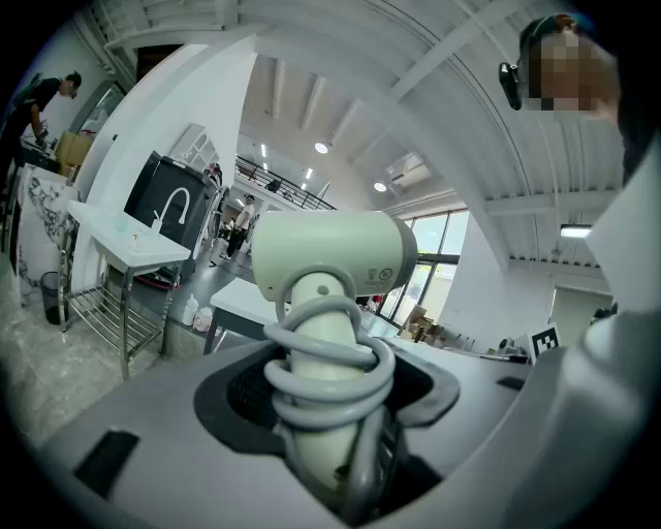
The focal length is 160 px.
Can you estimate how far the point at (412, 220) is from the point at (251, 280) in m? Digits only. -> 6.28
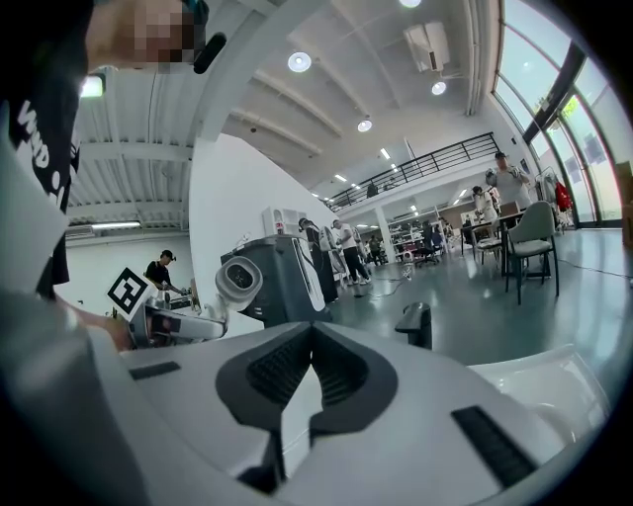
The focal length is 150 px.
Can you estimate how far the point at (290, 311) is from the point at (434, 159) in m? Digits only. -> 6.23
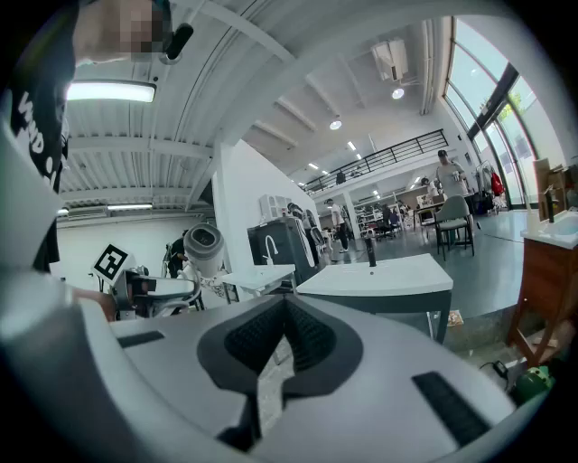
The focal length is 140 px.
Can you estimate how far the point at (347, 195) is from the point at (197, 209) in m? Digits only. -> 6.08
